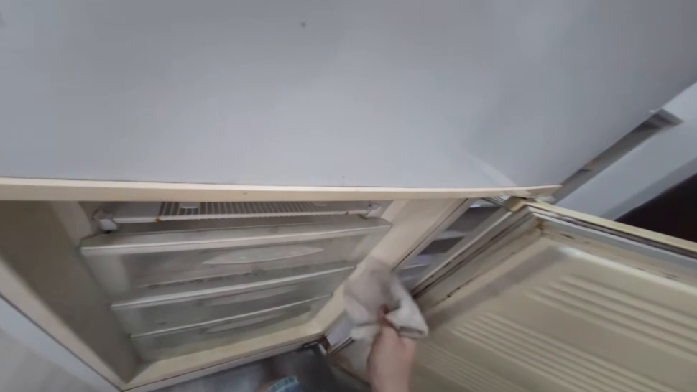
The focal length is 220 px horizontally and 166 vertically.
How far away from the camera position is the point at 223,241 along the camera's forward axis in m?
0.232

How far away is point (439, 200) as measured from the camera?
344mm

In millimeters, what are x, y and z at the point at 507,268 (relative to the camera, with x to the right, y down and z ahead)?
(173, 109, 312)

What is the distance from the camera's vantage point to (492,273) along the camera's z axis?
32.3 centimetres

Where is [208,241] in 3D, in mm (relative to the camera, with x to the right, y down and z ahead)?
(-156, 69, 222)

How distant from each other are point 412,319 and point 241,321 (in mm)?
335

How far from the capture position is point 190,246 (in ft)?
0.688

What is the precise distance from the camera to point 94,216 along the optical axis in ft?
0.561

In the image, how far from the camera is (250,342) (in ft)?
1.721

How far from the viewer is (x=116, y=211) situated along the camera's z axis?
19.6cm

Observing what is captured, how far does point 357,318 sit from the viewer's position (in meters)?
0.381

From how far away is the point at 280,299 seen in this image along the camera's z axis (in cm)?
43.6

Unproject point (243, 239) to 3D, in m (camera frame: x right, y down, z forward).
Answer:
(-0.125, 0.071, 0.247)
